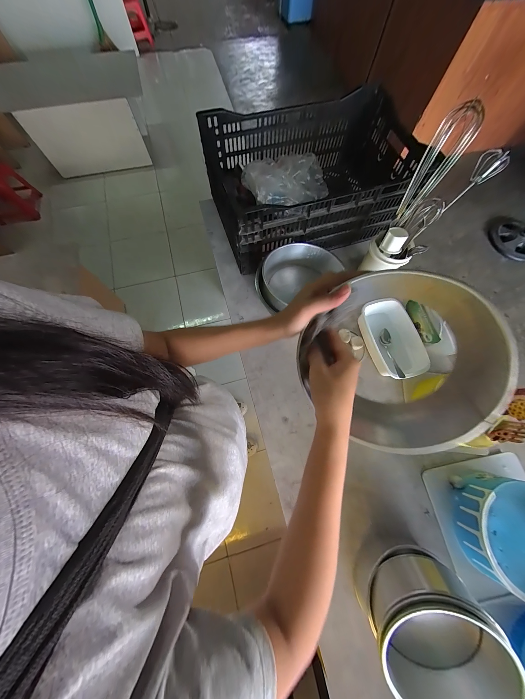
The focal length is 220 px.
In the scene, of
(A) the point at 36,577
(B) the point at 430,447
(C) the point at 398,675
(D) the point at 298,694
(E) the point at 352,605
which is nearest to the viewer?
(A) the point at 36,577

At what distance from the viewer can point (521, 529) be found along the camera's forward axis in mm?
465

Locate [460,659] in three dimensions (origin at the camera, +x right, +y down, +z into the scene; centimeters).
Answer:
(34.5, 54.1, 38.6)

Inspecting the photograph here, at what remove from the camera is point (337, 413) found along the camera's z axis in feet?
0.756

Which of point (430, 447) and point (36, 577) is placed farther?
point (430, 447)

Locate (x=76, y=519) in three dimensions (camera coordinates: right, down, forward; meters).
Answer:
(-0.118, 0.107, 0.140)

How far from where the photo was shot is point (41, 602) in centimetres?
11.6

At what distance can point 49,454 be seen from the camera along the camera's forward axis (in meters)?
0.141

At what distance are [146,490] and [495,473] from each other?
79.3cm

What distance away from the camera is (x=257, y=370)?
636 millimetres

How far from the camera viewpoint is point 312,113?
2.368 feet

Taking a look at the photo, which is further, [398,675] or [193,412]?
[398,675]

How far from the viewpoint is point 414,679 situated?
38.4 centimetres

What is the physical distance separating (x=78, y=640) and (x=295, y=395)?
52.8 cm

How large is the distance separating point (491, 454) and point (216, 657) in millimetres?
758

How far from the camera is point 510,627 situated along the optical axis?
479 millimetres

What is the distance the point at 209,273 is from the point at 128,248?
77.7cm

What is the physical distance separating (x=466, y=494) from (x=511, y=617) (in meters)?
0.257

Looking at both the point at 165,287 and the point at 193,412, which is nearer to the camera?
the point at 193,412

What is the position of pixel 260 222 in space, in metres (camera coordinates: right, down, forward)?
(-0.006, -0.325, 0.563)

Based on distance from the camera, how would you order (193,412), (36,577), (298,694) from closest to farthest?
(36,577) < (193,412) < (298,694)

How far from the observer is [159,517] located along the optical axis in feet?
0.627

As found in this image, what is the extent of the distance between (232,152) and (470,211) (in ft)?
6.794
